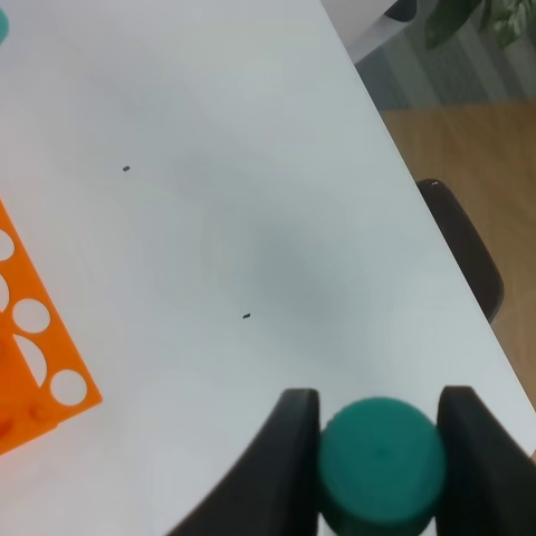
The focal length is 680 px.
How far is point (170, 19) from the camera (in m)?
0.508
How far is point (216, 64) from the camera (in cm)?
52.3
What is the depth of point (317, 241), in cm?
52.4
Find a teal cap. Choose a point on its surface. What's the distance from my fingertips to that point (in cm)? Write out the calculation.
Where the fingertips would meet: pixel (378, 436), depth ≈ 12.4 cm
Teal cap: pixel (382, 457), depth ≈ 10.4 cm
Ahead = object depth − fingertip depth = 10.4 − 12.4 = -2.0 cm
Right of the fingertips ≈ 0.0 cm
Down from the fingertips ≈ -0.2 cm
Distance = √(ahead² + right² + down²) = √((-2.0)² + 0.0² + (-0.2)²) = 2.0 cm
